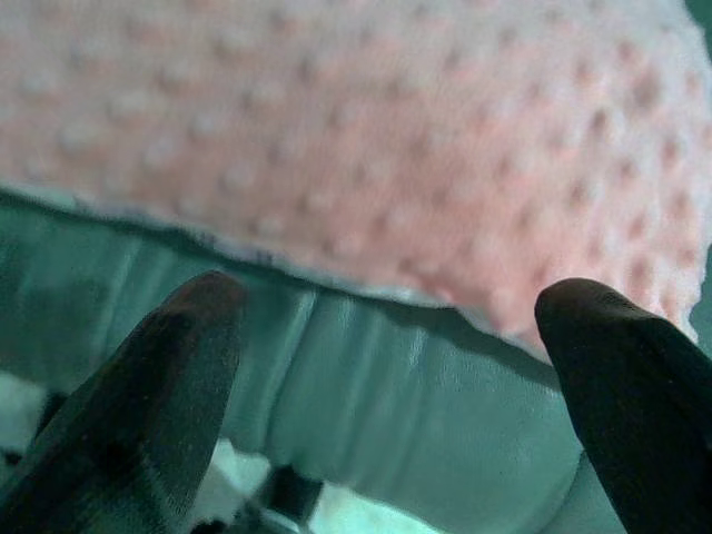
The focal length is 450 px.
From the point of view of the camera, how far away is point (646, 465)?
68 millimetres

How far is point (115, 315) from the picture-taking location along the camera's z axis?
0.652ft

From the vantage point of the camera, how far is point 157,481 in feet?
0.204

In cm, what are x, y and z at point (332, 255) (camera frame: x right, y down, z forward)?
(-0.9, -0.2, 15.5)

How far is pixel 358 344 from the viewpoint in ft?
0.693

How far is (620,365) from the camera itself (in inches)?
2.95

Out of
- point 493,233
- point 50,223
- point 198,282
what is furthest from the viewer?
point 50,223

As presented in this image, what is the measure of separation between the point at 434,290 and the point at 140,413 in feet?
0.387

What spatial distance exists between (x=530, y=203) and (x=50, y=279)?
19.7cm

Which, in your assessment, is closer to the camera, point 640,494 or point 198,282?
point 640,494

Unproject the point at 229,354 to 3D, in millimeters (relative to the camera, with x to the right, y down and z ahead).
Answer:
(-26, 19, 93)

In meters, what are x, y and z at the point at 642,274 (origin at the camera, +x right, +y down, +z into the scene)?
(0.099, 0.004, 0.155)

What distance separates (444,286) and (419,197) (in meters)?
0.037

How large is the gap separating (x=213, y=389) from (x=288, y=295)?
4.58 inches

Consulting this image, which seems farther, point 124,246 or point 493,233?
point 124,246

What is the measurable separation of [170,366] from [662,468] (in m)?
0.074

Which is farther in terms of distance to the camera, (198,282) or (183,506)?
(198,282)

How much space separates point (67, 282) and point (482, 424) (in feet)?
0.668

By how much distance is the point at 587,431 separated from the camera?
0.269 ft

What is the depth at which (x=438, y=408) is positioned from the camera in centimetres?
22.0

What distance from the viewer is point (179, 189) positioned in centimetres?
15.2

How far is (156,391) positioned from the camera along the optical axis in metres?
0.063

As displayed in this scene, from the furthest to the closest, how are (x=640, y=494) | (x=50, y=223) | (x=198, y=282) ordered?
(x=50, y=223) > (x=198, y=282) > (x=640, y=494)
